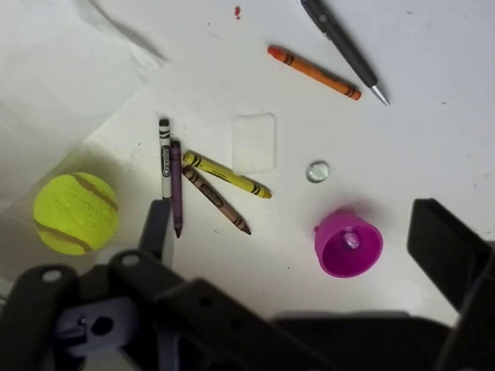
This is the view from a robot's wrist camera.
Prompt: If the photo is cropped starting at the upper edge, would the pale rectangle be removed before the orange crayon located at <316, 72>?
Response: no

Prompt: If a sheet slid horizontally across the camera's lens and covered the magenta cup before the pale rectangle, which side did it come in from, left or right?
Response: right

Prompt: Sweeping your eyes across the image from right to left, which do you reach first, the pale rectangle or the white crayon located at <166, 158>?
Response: the pale rectangle

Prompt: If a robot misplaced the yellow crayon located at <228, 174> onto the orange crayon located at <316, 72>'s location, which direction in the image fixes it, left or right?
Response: left

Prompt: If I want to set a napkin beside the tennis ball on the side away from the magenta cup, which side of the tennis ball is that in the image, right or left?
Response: left

